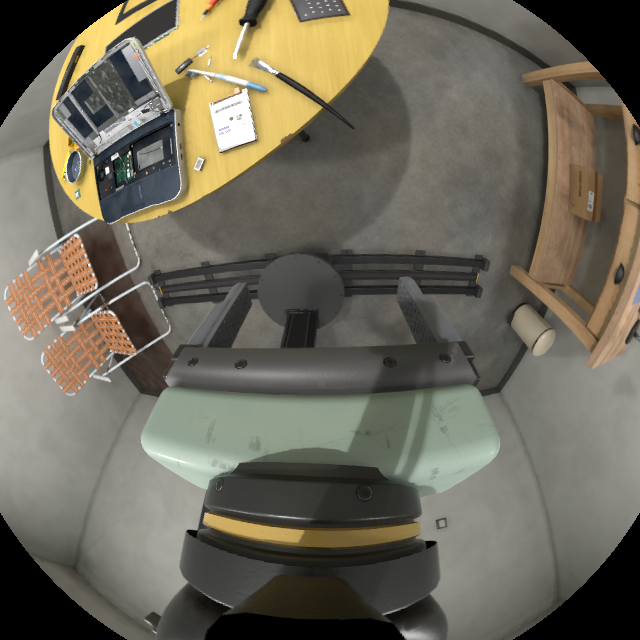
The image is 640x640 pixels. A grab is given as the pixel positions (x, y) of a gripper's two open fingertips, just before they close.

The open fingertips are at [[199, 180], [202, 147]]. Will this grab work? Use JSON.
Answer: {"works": true}

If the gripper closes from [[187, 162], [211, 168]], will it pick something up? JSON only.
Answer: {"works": false, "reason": "blocked"}

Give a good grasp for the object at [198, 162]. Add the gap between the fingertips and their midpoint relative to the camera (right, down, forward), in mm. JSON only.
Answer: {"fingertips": [[197, 179], [203, 148]], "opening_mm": 61, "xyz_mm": [-218, -284, 301]}

